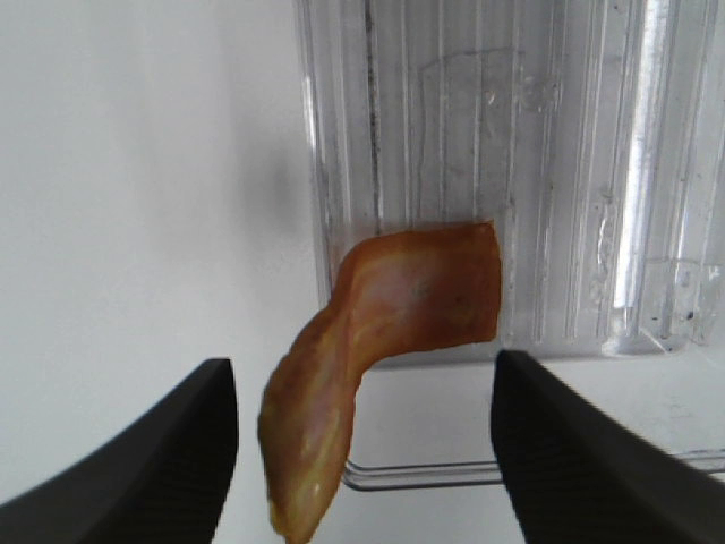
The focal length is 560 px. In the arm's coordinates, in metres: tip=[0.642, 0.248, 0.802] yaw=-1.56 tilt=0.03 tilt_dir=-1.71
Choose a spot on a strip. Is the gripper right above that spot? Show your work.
Strip: at (391, 312)
Spot straight below the gripper: (355, 326)
Offset right in the image ~ 0.013 m
Offset up in the image ~ -0.013 m, after correcting for the viewing angle (in raw pixels, the point is above the landing spot)
Image right, in the arm's axes = (cos(yaw), sin(yaw)) = (cos(-1.56), sin(-1.56)) = (0.011, -1.000)
Image up, in the arm's axes = (-sin(yaw), cos(yaw)) = (1.000, 0.011)
Move = offset right * image right + offset up * image up = 0.013 * (0.011, -1.000) + (-0.013) * (1.000, 0.011) = (-0.013, -0.013) m
Target = tip + move = (0.642, 0.248) + (-0.013, -0.013) = (0.629, 0.235) m
Length of the move = sqrt((-0.013)**2 + (-0.013)**2) = 0.018 m
Lined up (within 0.02 m)? 0.018 < 0.02, so yes
